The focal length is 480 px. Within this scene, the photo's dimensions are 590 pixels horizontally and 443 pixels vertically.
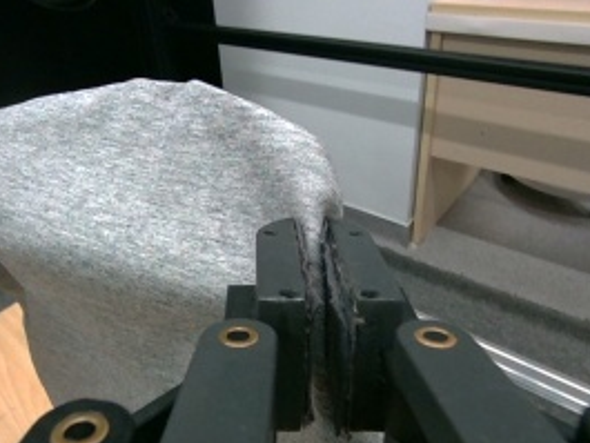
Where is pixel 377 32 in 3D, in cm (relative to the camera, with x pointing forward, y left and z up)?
(127.5, -21.2, 49.1)

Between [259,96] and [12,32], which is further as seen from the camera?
[259,96]

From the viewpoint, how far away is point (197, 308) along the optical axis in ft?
0.37

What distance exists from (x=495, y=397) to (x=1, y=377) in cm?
55.9

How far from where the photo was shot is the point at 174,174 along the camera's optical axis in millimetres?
133

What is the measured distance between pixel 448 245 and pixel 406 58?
30.11 inches

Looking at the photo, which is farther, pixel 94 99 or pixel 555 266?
pixel 555 266

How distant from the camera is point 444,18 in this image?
3.851ft

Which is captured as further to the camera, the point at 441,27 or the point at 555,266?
the point at 555,266

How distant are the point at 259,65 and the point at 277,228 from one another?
1.56 metres

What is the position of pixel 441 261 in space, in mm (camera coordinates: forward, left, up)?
(1496, -445, -123)

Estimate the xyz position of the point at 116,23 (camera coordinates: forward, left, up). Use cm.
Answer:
(141.6, 53.1, 59.0)

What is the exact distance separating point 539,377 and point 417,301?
0.35m

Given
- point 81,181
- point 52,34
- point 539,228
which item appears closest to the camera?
point 81,181

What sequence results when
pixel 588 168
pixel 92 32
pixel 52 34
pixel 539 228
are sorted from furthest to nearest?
pixel 539 228
pixel 92 32
pixel 52 34
pixel 588 168

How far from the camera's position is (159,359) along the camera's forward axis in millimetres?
142

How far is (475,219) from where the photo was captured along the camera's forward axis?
1.66m

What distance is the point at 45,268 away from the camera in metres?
0.14

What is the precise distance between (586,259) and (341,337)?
5.294ft

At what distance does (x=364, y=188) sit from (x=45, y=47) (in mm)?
1016

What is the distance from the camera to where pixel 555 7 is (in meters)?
1.06

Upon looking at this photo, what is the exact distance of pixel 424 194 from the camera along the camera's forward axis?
1483 mm

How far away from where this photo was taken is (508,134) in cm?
125.9
